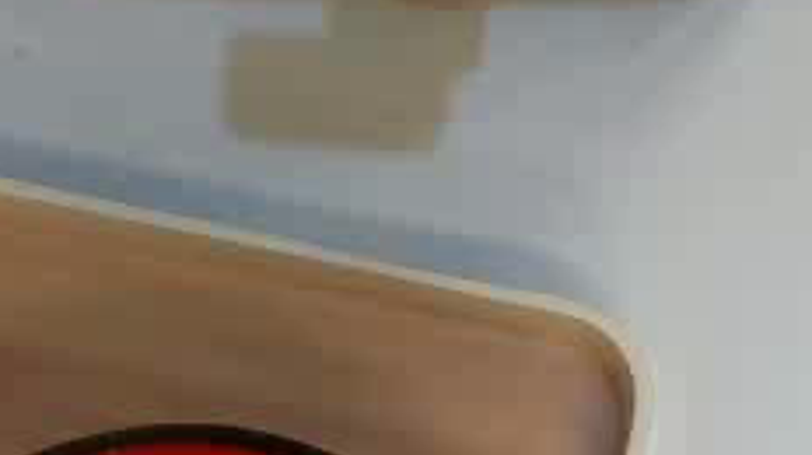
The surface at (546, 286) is 0.0 centimeters above the work surface.
